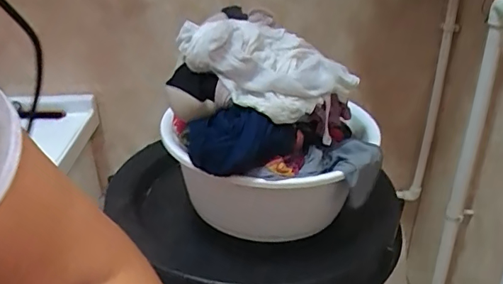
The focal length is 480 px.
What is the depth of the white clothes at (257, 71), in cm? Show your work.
Edges: (184, 22), (345, 102)
Actual span: about 24.7 cm
Apparent span = sqrt((345 - 184)^2 + (102 - 22)^2) = 180 px
Depth = focal length * actual span / apparent span = 480 * 24.7 / 180 = 65.9 cm
